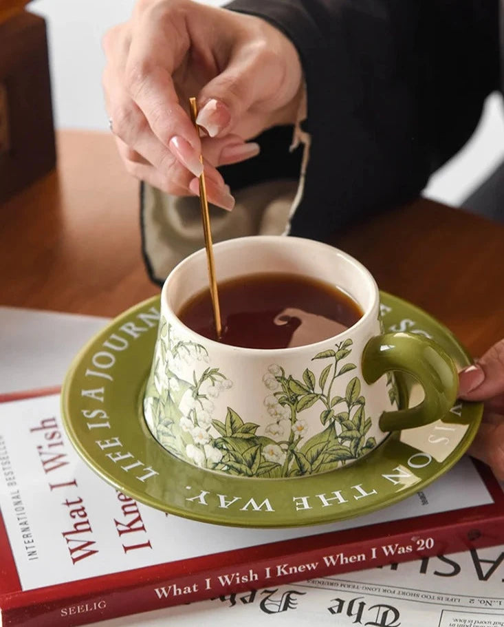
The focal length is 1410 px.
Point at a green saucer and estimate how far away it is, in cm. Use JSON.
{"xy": [227, 495], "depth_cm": 51.2}
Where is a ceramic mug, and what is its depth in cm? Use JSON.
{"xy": [287, 381], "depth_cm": 50.4}
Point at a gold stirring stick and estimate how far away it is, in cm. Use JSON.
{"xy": [207, 232], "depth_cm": 52.9}
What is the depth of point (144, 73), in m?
0.571
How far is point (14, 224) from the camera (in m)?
0.724
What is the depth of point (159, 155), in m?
0.589
